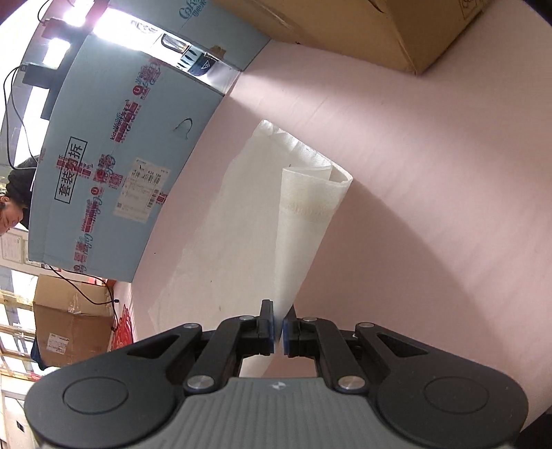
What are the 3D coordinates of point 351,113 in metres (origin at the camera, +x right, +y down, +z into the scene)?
(0.064, -0.115, 0.196)

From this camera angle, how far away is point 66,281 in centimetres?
62.6

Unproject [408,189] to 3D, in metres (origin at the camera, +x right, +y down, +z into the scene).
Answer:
(0.086, -0.037, 0.150)

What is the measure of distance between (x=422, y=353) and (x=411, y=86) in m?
0.19

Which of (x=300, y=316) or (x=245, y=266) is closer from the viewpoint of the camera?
(x=300, y=316)

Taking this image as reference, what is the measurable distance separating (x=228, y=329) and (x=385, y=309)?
101 mm

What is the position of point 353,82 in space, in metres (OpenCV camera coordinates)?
(0.071, -0.153, 0.200)

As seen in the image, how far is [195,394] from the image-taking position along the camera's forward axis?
0.05 m

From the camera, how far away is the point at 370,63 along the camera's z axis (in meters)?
0.19

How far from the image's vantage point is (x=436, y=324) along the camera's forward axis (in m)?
0.12

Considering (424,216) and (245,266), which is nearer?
(424,216)

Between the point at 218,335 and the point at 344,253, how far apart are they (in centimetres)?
11.8

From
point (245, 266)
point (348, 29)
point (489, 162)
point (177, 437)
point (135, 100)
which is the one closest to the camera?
point (177, 437)

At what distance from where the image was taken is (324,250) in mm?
189

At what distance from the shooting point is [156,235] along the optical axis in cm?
48.0

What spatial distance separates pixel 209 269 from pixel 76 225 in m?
0.35

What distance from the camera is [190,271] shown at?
1.101ft

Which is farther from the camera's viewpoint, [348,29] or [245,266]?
[245,266]

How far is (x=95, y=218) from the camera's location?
0.42 meters

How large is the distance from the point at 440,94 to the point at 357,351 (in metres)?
0.18

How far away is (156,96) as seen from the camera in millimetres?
345

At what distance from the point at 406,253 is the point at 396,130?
92 mm

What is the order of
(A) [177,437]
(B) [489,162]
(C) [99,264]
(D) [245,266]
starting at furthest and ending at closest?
(C) [99,264], (D) [245,266], (B) [489,162], (A) [177,437]
